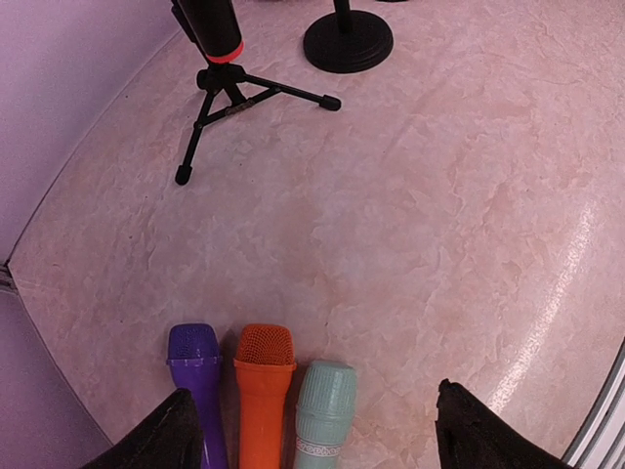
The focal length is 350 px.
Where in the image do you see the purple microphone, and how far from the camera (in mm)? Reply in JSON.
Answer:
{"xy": [193, 381], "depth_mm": 250}

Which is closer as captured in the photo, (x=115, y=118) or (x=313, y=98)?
(x=313, y=98)

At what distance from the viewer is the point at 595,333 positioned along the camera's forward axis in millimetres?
229

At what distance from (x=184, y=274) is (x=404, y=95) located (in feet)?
0.965

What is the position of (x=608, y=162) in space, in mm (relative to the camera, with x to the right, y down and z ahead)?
(317, -78, 269)

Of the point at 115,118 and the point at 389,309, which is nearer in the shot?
the point at 389,309

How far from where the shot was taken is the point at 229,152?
36.0 centimetres

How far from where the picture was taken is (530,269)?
0.262 metres

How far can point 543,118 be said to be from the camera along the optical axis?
299mm

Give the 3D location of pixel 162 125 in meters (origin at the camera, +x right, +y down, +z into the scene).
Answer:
(-0.193, -0.140, 0.398)

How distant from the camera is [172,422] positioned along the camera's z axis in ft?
0.250

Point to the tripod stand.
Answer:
(229, 98)

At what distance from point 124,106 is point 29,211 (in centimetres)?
23.8

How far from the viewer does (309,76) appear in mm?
372

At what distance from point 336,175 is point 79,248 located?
0.330m

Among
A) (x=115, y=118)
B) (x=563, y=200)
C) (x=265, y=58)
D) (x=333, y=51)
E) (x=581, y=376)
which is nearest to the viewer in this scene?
(x=581, y=376)

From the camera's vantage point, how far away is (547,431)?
0.705 feet

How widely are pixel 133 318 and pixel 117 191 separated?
163mm

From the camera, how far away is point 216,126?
37.6cm
